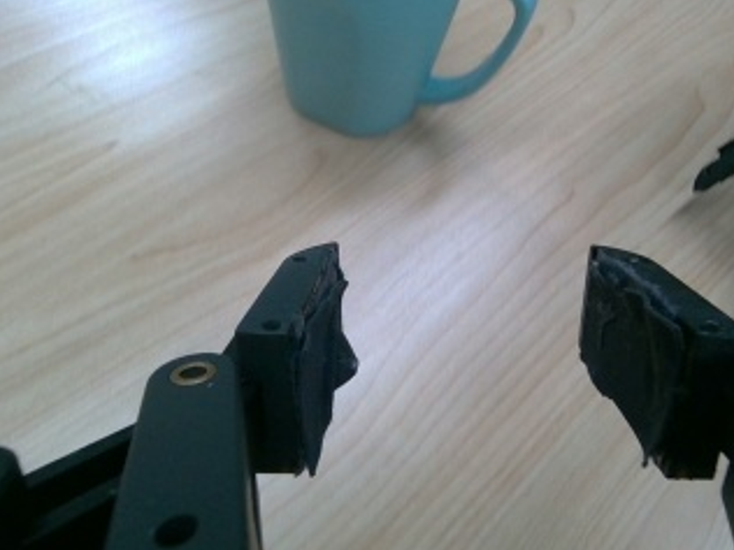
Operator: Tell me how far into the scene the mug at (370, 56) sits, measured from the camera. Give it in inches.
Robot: Approximately 8.3 in
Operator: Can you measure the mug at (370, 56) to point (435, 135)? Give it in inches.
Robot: Approximately 2.6 in
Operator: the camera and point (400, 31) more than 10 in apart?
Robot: Nope
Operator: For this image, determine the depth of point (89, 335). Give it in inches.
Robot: Approximately 7.9 in
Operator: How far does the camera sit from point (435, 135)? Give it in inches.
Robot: Approximately 10.4 in
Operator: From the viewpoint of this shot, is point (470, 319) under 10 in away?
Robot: Yep
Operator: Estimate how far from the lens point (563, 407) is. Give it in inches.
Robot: Approximately 8.1 in
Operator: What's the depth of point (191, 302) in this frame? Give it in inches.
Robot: Approximately 8.3 in
